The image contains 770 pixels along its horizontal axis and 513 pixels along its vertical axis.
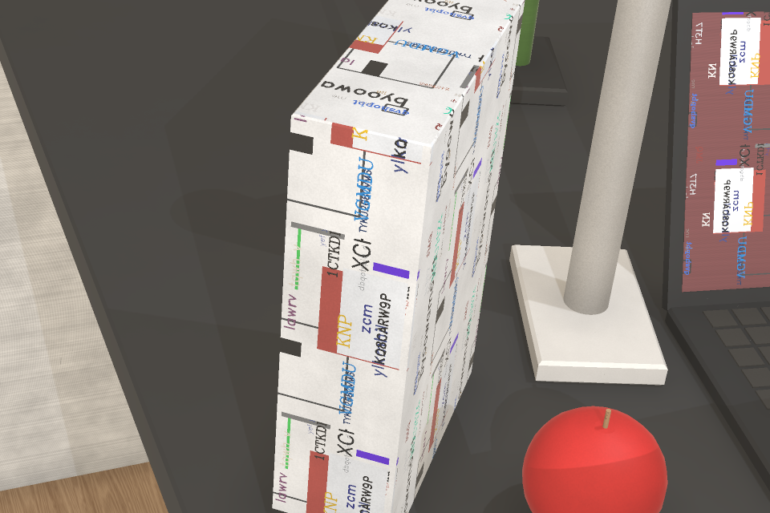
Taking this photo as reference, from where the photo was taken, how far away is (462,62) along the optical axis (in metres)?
0.615

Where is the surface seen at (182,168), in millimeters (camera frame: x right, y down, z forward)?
(-139, -60, 973)

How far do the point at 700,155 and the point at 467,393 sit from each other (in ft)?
0.668

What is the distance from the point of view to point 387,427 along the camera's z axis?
633 mm

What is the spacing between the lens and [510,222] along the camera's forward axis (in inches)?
37.34

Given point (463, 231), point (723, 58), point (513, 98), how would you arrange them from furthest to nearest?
point (513, 98) > point (723, 58) > point (463, 231)

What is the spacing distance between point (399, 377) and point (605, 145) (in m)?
0.230

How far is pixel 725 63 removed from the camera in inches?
32.86

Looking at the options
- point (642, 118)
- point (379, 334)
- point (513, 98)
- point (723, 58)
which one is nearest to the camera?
point (379, 334)

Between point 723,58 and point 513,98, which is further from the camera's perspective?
point 513,98

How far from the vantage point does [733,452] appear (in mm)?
769

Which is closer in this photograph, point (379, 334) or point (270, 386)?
point (379, 334)

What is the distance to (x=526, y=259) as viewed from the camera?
0.885 metres

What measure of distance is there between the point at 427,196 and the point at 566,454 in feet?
0.560

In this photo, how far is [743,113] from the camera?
0.844 m

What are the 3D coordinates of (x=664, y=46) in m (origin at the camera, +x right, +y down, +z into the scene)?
(0.238, -0.179, 1.204)

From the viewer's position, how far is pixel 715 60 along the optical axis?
0.833 m

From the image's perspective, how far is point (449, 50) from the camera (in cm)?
62.4

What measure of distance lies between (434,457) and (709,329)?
20.3 centimetres

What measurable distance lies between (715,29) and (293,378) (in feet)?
1.173

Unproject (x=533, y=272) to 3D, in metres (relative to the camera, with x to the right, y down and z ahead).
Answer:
(0.092, 0.010, 0.874)

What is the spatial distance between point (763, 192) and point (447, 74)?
32.6 cm

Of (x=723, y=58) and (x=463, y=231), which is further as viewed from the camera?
(x=723, y=58)
